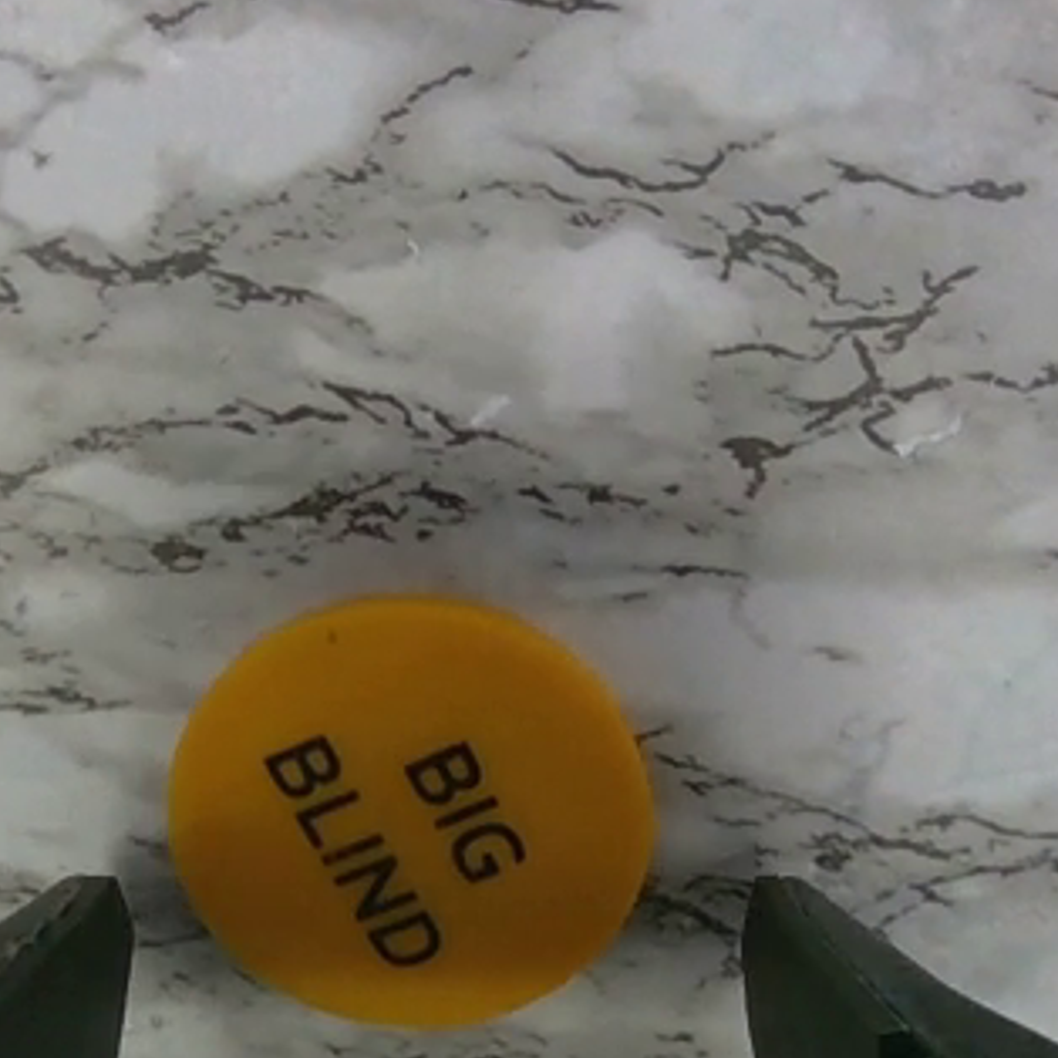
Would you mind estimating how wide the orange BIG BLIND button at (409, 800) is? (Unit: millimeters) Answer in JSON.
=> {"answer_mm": 48}
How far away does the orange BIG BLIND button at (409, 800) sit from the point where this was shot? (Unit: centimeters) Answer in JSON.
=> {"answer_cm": 14.6}
